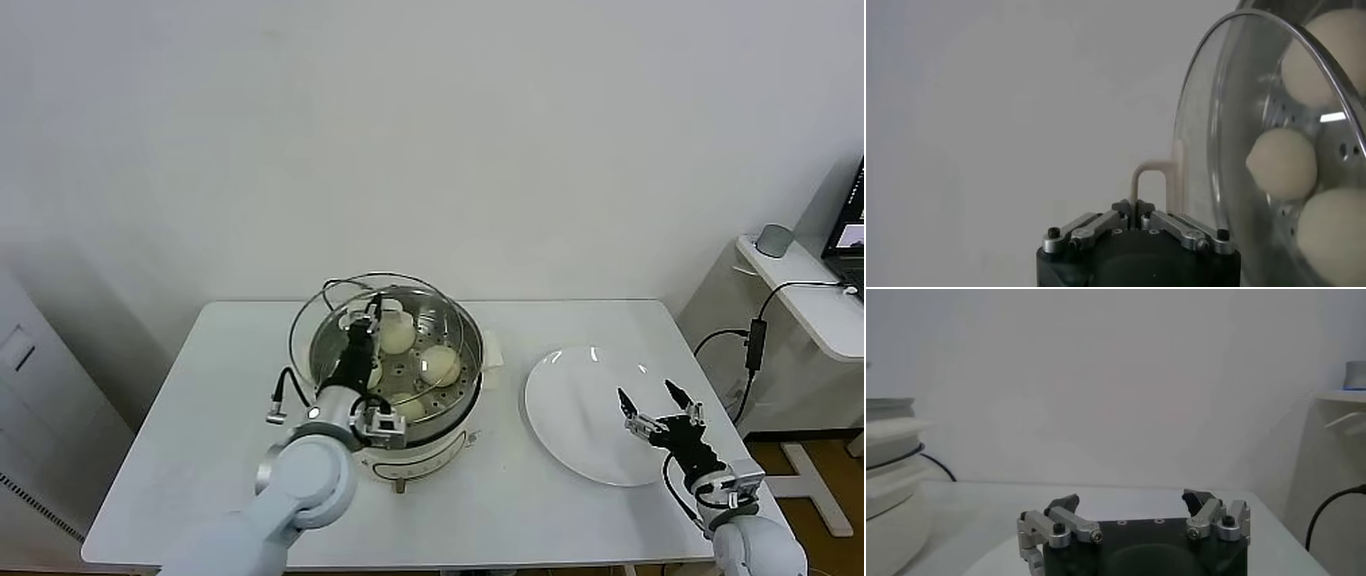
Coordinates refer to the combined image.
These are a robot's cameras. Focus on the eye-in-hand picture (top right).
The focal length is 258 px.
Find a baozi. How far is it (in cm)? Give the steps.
Pixel: (1282, 164)
Opposite edges: (1268, 193), (1302, 132)
Apparent span = sqrt((1302 - 1268)^2 + (193 - 132)^2) = 70 px
Actual span ≈ 6.5 cm
Distance from the camera = focal length * actual span / apparent span = 258 * 6.5 / 70 = 24.0 cm
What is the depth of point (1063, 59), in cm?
49.7
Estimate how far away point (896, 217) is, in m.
0.49
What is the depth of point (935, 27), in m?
0.50
